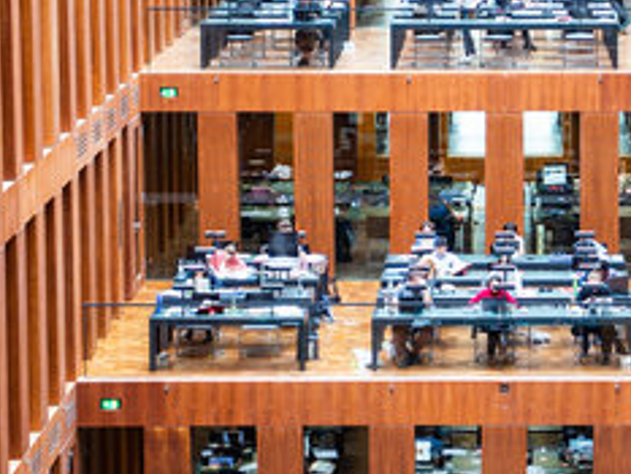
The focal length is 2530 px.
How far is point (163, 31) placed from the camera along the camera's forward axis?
1569 inches

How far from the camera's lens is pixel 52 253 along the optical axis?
30032 millimetres

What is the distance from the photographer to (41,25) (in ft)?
95.3

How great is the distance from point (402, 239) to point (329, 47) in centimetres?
326

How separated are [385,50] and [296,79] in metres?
2.99

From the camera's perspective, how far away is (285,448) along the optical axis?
105ft

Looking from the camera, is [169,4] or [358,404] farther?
[169,4]

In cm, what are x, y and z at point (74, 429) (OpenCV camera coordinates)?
(-293, 235, 3119)

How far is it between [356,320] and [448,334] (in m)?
1.42

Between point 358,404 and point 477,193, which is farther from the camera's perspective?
point 477,193

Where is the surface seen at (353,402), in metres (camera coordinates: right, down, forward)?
(0.47, 2.04, 31.37)

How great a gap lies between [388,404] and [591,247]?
5.38 metres

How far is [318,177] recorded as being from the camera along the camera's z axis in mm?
38364

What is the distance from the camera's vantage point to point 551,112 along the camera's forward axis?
3818cm

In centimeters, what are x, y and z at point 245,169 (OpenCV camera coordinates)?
(-106, -103, 3873)

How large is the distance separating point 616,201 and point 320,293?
7530 millimetres

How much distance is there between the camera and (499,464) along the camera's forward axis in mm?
32071

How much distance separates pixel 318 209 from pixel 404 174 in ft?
4.73

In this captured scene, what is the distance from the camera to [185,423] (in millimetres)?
31495

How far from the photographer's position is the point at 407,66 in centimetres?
3736
